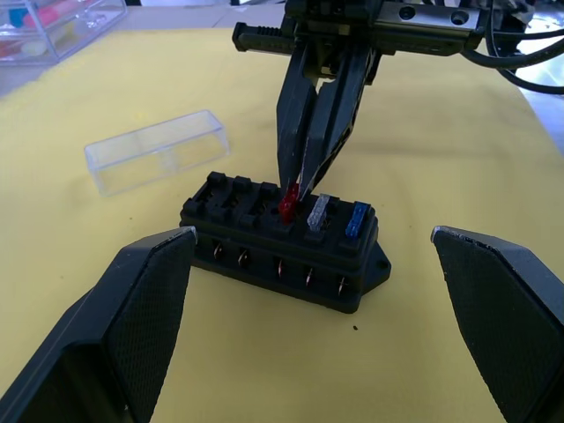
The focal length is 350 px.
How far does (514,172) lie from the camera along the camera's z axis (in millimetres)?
215

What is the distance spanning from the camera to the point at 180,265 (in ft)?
0.285

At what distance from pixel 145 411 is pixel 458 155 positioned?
232mm

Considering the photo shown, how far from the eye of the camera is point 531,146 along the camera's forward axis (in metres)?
0.235

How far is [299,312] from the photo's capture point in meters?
0.155

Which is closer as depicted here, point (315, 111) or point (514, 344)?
point (514, 344)

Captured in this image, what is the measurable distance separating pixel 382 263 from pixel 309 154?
0.063m

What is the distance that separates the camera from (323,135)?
151mm

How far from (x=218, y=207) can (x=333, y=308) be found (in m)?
0.070

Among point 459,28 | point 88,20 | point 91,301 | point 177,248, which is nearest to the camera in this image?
point 91,301

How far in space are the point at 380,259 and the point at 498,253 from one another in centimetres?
9.3

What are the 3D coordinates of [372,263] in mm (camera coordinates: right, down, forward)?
(42, 26, 165)

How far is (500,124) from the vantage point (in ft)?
0.845

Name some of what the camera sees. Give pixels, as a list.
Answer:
- clear cover (158, 151)

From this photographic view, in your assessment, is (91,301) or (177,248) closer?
(91,301)

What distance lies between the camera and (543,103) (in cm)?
27.7

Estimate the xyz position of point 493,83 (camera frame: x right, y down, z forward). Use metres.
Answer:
(0.188, -0.112, 0.308)

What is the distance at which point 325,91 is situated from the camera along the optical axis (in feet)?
0.510
